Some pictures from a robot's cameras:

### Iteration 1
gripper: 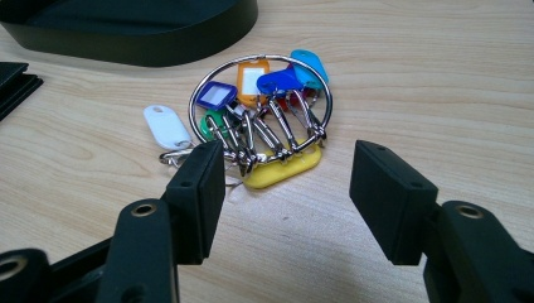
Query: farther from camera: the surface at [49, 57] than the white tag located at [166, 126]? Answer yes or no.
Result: Yes
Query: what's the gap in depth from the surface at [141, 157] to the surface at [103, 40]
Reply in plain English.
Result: By about 2.2 inches.

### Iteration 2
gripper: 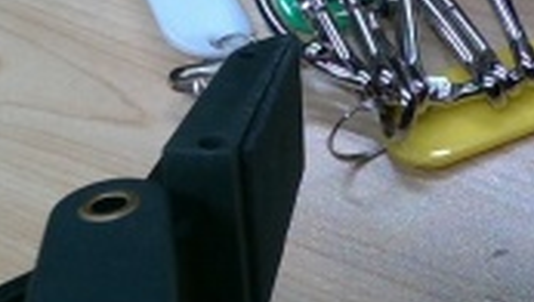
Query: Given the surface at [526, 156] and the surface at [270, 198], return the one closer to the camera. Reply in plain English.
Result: the surface at [270, 198]

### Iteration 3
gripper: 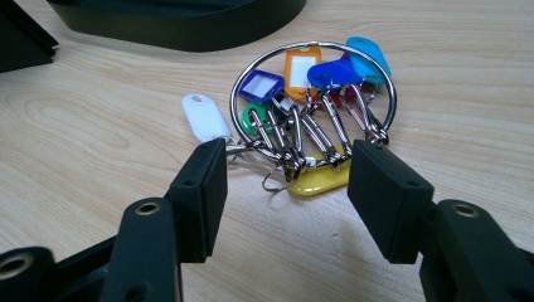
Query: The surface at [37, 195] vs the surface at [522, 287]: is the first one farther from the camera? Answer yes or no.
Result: Yes
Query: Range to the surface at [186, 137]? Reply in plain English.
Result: Depth: 6.6 inches.
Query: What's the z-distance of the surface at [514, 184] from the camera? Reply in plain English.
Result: Depth: 4.6 inches.
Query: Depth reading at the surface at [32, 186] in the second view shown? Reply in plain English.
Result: The surface at [32, 186] in the second view shown sits about 6.4 inches away.

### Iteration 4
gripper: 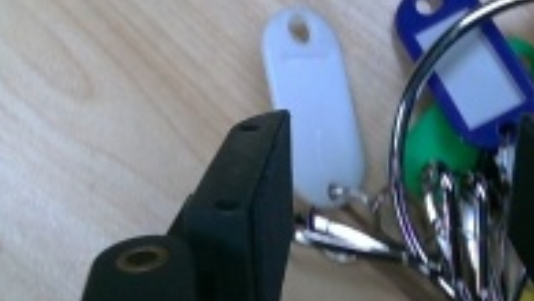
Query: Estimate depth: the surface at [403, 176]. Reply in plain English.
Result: Estimated at 5.4 inches.
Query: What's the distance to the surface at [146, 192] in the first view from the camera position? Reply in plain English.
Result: Somewhere near 6.1 inches.
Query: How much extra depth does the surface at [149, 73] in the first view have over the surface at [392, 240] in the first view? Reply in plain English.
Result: It's 6.1 inches farther away.

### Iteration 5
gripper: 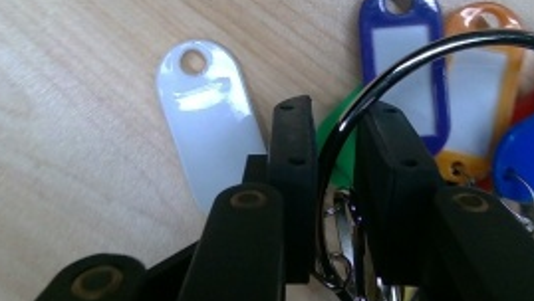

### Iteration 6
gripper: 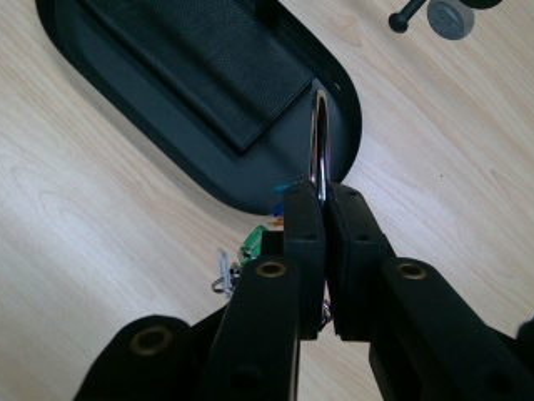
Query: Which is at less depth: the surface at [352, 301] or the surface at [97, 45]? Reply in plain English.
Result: The surface at [352, 301] is the nearer one.
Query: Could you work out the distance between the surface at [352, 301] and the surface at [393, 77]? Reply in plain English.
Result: Roughly 12.0 inches in a straight line.
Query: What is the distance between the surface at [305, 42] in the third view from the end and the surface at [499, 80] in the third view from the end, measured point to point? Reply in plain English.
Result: About 1.8 inches.
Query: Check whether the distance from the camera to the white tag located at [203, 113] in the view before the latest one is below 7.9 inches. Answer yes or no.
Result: Yes
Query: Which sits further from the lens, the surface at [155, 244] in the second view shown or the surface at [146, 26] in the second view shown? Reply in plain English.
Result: The surface at [146, 26] in the second view shown is farther.
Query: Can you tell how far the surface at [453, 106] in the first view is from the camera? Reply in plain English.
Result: Looks like 6.6 inches.
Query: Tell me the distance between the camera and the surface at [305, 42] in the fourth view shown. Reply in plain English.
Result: The depth is 5.6 inches.
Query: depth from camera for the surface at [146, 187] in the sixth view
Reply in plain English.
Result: 12.3 inches.
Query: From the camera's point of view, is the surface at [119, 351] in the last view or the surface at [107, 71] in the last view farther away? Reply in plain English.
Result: Looks like the surface at [107, 71] in the last view.
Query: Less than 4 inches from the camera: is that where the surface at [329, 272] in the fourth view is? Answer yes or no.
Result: No
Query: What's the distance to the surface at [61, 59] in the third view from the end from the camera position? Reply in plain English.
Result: 5.9 inches.
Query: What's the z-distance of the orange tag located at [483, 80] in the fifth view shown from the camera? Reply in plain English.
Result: Somewhere near 3.9 inches.
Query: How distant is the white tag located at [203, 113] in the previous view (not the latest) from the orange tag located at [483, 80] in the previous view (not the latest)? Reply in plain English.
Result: ~2.8 inches
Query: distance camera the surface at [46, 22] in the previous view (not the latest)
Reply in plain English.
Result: Around 4.4 inches.
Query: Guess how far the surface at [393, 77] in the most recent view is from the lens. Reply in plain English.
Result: Roughly 13.1 inches from the viewpoint.
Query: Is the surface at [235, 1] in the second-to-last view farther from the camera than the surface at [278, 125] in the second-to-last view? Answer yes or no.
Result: Yes
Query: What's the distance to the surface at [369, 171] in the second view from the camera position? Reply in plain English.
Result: Somewhere near 5.5 inches.
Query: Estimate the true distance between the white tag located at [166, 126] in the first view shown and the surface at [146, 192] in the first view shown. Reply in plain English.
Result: roughly 1.7 inches
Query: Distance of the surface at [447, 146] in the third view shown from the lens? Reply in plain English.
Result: 5.3 inches or so.
